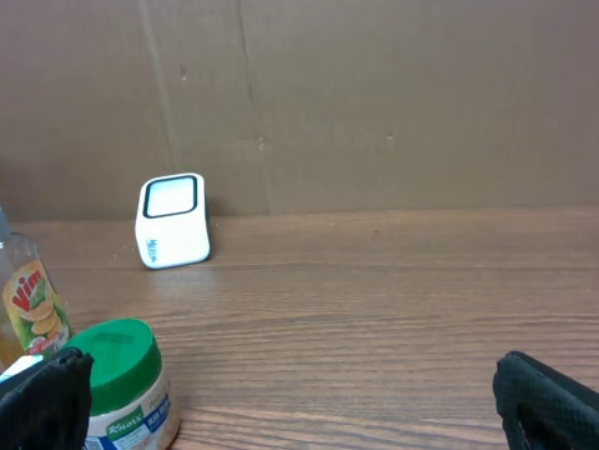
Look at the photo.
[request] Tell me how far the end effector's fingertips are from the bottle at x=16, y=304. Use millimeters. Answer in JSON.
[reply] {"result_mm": 327}
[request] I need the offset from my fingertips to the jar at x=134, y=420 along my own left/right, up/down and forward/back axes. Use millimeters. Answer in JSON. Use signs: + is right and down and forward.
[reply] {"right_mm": -109, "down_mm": 151, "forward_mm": 109}
